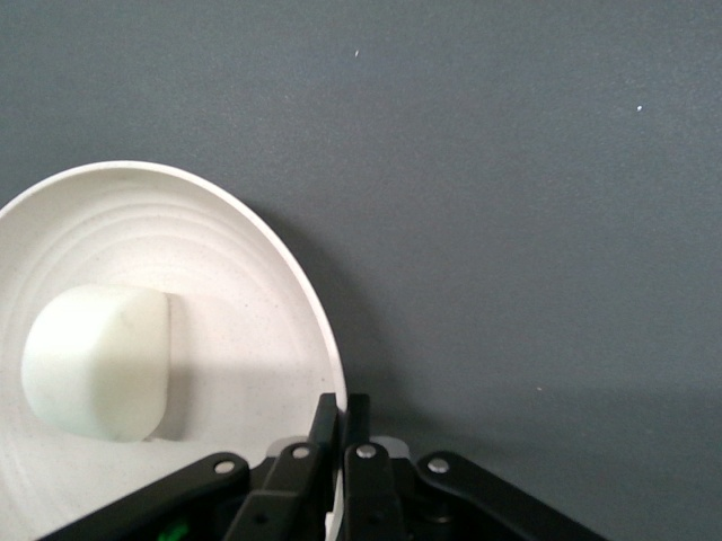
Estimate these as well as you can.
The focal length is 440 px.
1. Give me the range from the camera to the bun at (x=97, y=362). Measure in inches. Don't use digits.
Six inches.
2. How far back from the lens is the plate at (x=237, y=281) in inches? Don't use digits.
Seven inches.
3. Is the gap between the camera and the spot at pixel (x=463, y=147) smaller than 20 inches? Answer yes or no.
Yes.
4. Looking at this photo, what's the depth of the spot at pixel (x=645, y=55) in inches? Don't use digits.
Six inches.
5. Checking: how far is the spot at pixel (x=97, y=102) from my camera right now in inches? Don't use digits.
Eight inches.
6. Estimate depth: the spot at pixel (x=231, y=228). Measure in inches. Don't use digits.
Seven inches.
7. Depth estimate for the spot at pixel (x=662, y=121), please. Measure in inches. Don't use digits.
Six inches.
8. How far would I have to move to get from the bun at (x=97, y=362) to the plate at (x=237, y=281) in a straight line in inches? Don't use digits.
Two inches.
